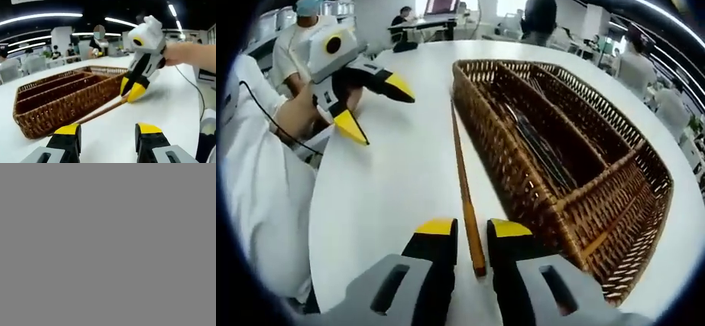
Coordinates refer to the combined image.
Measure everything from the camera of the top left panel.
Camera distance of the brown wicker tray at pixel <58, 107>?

15.9 centimetres

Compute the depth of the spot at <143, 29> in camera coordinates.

18.8 centimetres

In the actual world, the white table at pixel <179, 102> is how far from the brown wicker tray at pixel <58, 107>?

25.7 centimetres

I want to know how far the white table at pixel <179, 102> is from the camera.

19.4 centimetres

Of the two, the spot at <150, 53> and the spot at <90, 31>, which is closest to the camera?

the spot at <150, 53>

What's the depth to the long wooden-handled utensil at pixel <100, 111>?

20.4 centimetres

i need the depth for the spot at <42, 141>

11.9 centimetres

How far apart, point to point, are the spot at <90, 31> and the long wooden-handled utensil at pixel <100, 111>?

464.5 centimetres

